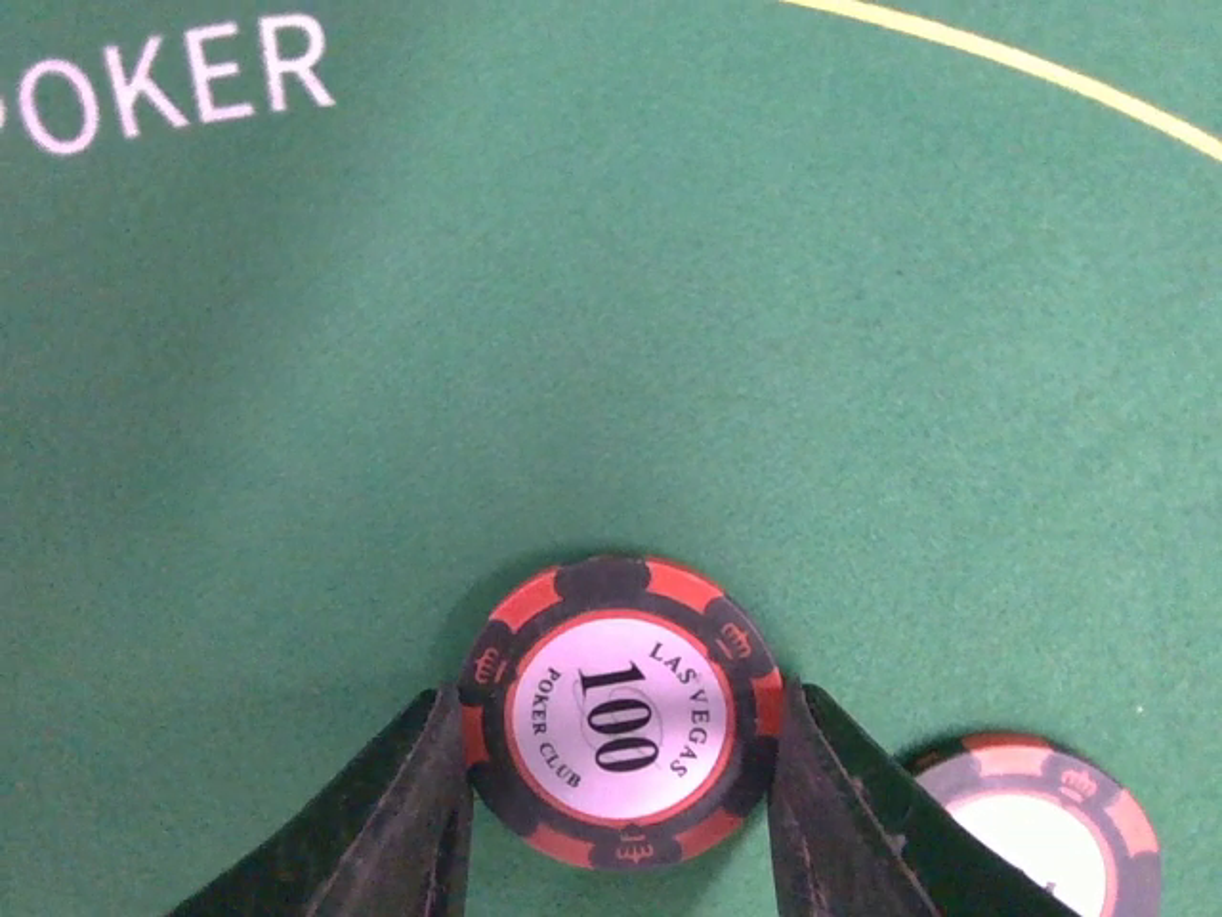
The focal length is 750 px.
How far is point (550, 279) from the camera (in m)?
0.089
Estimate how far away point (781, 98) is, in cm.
8.5
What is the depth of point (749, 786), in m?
0.091
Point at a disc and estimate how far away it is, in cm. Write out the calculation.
Position in the image: (621, 686)
Edge pixels: (464, 712), (779, 712)
Apparent size = 779 − 464 = 315 px
Actual size ≈ 3.8 cm
Depth = focal length × actual size ÷ apparent size = 750 × 3.8 ÷ 315 = 9.0 cm
